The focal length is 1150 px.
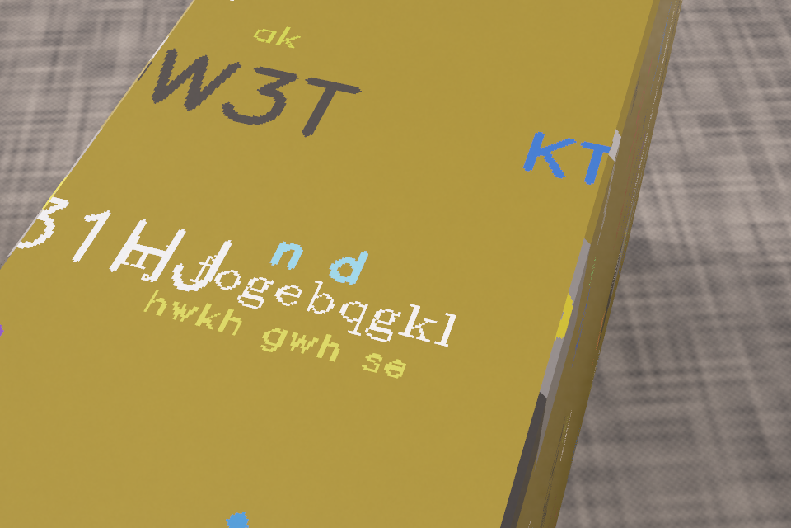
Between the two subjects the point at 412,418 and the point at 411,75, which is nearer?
the point at 412,418

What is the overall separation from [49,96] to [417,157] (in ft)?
1.093

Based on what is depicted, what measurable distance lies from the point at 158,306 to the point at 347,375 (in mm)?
21

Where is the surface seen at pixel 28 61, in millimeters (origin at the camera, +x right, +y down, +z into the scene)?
(-143, -79, 447)

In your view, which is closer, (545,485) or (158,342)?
(158,342)

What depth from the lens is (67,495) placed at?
0.104m

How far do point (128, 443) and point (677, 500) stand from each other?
0.243 m

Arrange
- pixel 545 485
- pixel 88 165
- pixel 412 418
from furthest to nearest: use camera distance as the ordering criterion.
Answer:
pixel 545 485 → pixel 88 165 → pixel 412 418

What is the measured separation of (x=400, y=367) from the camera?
0.113 meters

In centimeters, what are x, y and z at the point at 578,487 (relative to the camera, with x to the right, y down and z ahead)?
(5.1, 6.3, 32.4)

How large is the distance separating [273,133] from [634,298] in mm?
252

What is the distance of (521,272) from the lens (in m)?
0.121

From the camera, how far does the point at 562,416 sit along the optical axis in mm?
164

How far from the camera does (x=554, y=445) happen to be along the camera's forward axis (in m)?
0.160

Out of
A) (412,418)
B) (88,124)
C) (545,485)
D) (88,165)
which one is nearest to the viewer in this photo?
(412,418)

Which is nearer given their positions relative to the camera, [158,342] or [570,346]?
[158,342]

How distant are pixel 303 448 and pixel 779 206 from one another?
323mm

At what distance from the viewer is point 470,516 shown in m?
0.102

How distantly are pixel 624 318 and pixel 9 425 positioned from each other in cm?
27.7

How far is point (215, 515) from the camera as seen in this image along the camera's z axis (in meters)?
0.102

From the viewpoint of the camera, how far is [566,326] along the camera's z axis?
117 mm

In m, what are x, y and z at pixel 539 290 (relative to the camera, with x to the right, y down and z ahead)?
(0.015, 0.003, 0.119)

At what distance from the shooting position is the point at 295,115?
13.7 centimetres
